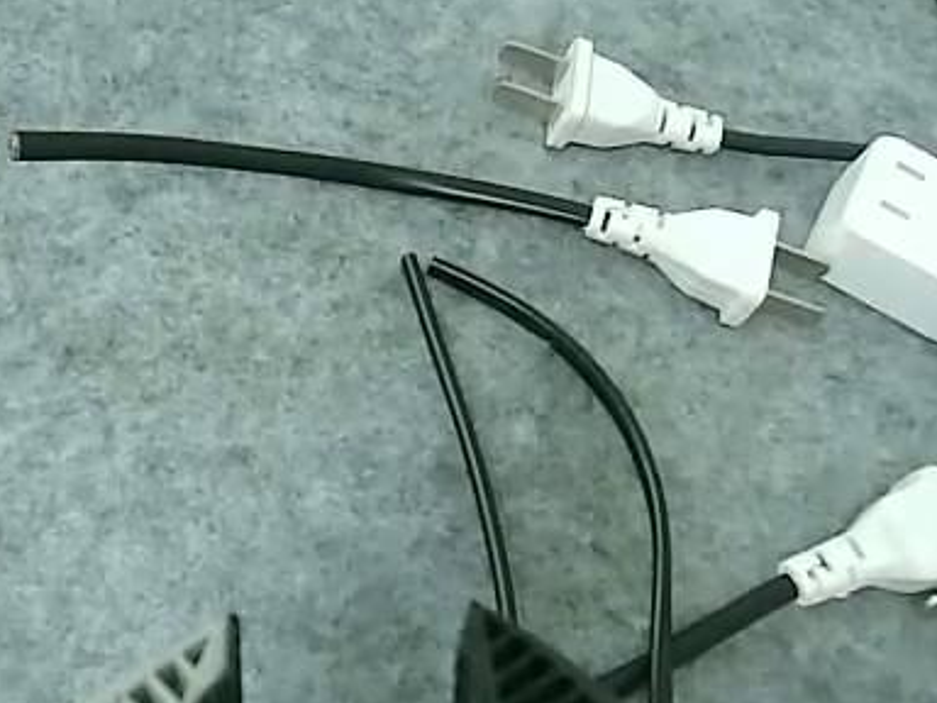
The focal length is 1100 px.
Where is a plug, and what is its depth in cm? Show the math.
Pixel: (589, 98)
Endpoints: (607, 147), (610, 59)
Span in the image = √((610 − 607)² + (147 − 59)²) = 88 px
Actual span ≈ 1.9 cm
Depth = focal length × actual span / span in the image = 1100 × 1.9 / 88 = 23.8 cm
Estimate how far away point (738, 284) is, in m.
0.23
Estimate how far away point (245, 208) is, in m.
0.23
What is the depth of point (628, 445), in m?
0.22
